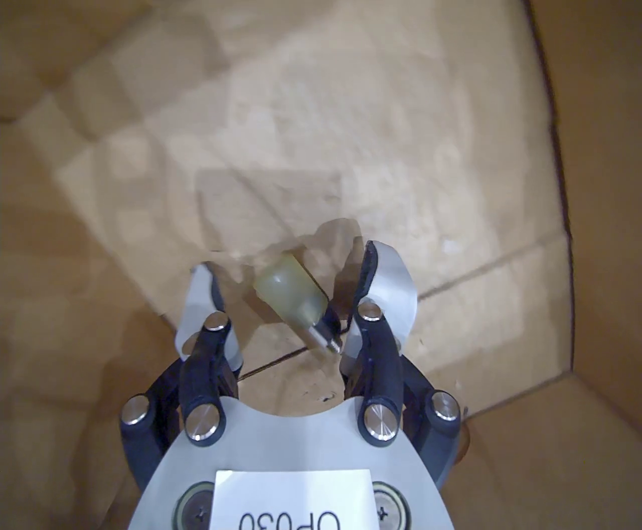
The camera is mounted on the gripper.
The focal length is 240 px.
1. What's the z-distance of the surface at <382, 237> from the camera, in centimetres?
approx. 59 cm
